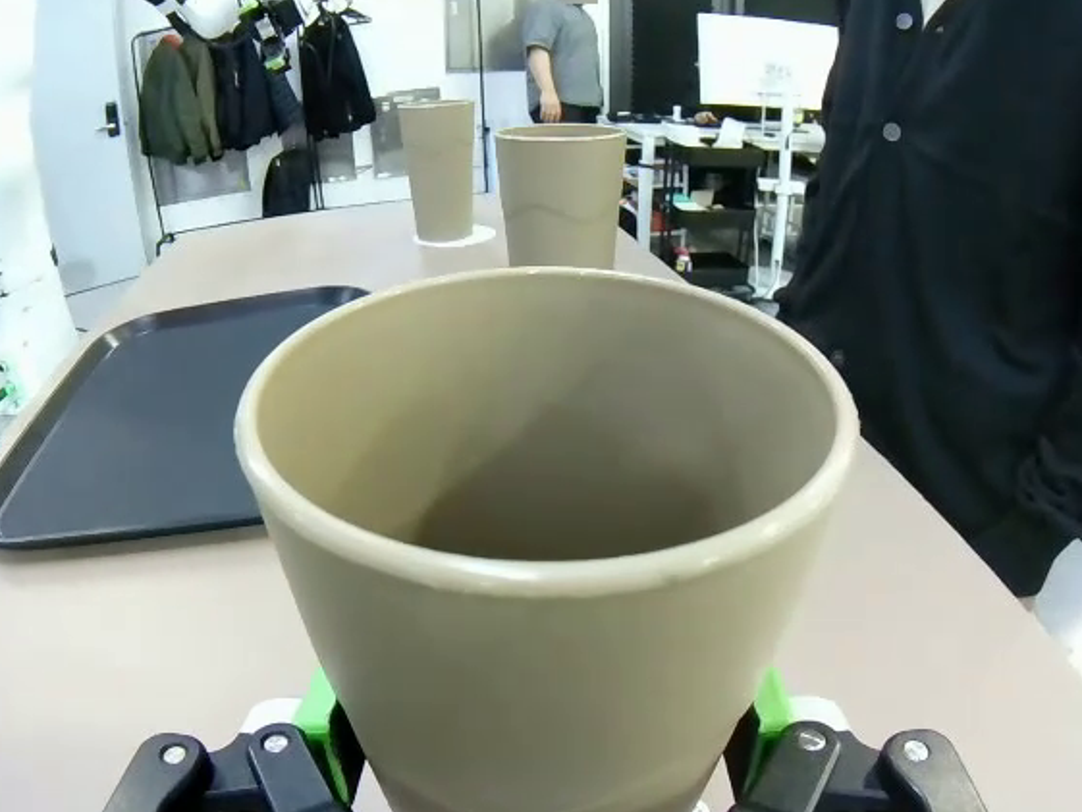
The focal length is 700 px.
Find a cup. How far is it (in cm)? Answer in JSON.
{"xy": [558, 170], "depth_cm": 40.3}
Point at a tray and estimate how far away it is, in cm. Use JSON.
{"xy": [126, 458], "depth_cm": 39.5}
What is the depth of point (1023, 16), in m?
0.326
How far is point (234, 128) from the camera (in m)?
3.341
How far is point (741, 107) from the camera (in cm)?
298.5
